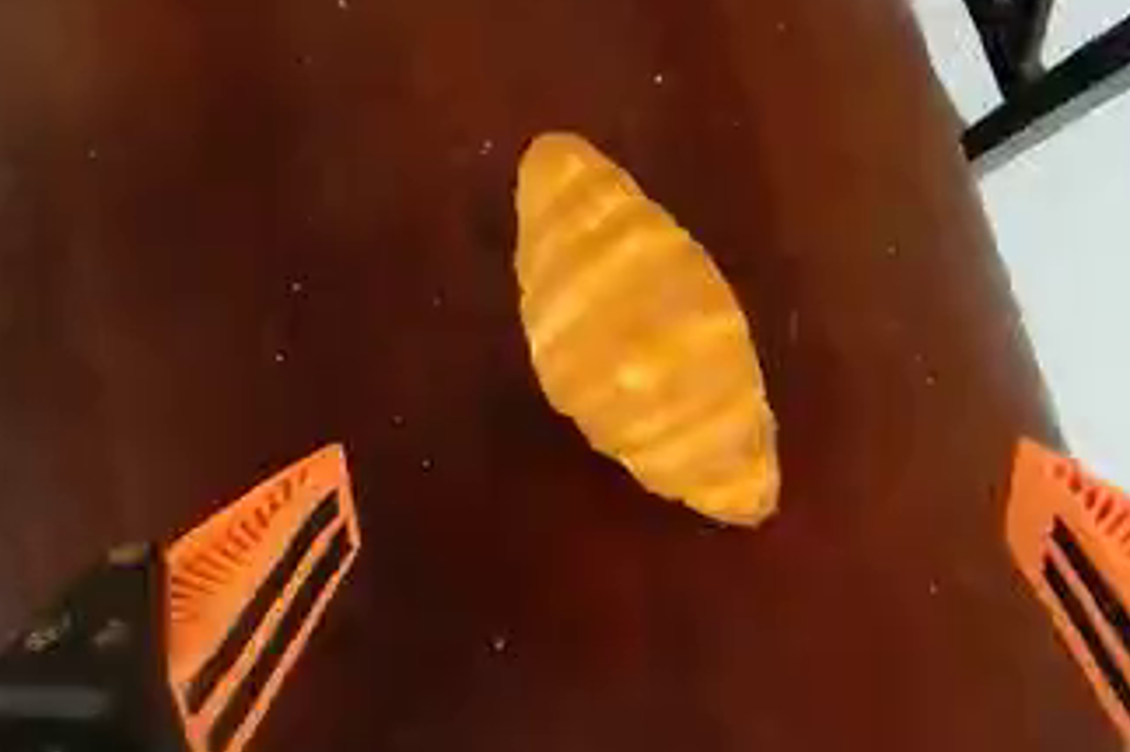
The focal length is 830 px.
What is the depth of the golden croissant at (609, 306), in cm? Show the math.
Real size: about 11.9 cm
Opposite edges: (518, 215), (778, 475)
Size in pixels = sqrt((778 - 518)^2 + (475 - 215)^2) = 368 px
Distance from the camera = focal length * real size / size in pixels = 830 * 11.9 / 368 = 26.8 cm
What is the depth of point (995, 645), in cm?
28.9
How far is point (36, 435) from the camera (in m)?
0.269
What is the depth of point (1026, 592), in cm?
29.3
